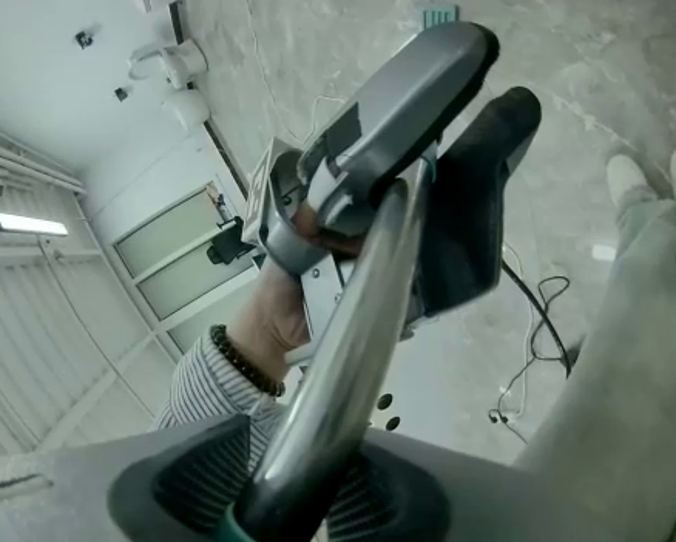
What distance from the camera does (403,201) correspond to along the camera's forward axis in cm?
10.8

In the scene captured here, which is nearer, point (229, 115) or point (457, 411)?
point (457, 411)

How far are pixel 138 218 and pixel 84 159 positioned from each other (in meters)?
1.52

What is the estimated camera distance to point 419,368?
1461 mm

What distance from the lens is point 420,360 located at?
1.43 meters

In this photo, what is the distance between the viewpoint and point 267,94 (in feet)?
4.86

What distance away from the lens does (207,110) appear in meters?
2.94

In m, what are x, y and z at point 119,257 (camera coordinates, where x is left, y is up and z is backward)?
(3.753, 0.380, -2.988)

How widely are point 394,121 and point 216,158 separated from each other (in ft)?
14.61

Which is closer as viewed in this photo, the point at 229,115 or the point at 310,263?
the point at 310,263

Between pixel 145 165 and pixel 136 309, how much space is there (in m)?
2.57

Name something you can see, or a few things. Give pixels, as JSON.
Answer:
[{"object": "chrome pole", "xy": [357, 343]}]

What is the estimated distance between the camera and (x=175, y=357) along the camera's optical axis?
11.135 feet

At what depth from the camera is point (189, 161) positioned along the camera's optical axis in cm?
338.1

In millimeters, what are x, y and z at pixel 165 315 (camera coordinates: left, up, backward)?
(3059, -748, -3390)

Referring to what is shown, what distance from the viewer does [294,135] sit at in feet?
5.14

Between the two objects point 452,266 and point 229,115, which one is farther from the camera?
point 229,115

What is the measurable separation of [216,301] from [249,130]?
2.86 m
